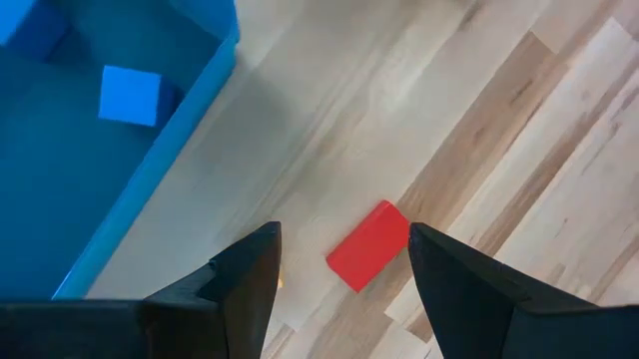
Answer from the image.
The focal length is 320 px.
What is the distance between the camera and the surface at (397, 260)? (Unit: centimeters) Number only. 24
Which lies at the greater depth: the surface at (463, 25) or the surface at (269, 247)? surface at (463, 25)
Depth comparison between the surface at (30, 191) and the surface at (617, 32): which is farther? surface at (617, 32)
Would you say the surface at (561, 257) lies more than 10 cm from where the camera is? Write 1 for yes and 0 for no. 1
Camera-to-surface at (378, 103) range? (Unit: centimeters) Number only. 22
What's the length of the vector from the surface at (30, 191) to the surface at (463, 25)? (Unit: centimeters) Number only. 31
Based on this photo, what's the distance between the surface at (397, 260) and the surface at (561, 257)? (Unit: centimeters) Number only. 13
